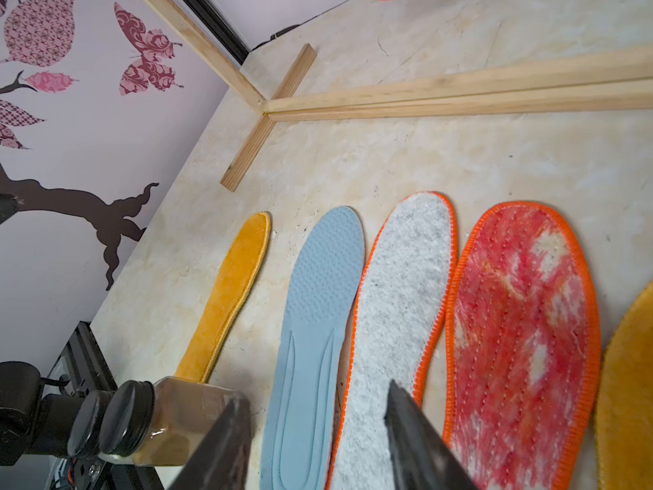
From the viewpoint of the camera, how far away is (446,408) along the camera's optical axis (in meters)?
0.19

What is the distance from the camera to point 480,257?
21.3 centimetres

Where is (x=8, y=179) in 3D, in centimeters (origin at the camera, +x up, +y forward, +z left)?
(11.4, 55.7, 59.8)

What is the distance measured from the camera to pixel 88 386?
479 mm

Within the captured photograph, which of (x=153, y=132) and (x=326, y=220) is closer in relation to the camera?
(x=326, y=220)

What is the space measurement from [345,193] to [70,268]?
2.143 feet

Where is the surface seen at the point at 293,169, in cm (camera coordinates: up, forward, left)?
(9.6, 41.6, 4.6)

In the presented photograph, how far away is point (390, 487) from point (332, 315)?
11.6 cm

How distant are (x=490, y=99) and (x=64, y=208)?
0.77 metres

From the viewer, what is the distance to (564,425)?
158mm

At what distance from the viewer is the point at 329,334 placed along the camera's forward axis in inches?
10.36

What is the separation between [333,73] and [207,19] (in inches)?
19.60

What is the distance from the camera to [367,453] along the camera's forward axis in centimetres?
20.6

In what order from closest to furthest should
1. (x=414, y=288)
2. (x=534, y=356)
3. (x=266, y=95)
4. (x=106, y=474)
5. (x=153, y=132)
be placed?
(x=534, y=356)
(x=414, y=288)
(x=106, y=474)
(x=266, y=95)
(x=153, y=132)

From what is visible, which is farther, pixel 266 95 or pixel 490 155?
pixel 266 95

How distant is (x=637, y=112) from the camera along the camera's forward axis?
201mm

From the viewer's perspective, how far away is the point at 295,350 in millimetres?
277

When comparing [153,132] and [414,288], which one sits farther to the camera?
[153,132]

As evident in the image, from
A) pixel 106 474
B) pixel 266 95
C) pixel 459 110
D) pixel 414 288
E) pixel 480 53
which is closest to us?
pixel 414 288

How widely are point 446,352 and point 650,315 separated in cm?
9.9

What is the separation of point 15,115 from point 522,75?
0.80 meters

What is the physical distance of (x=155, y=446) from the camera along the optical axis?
0.715 feet

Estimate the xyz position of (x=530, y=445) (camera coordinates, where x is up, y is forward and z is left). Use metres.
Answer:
(-0.093, 0.163, -0.102)
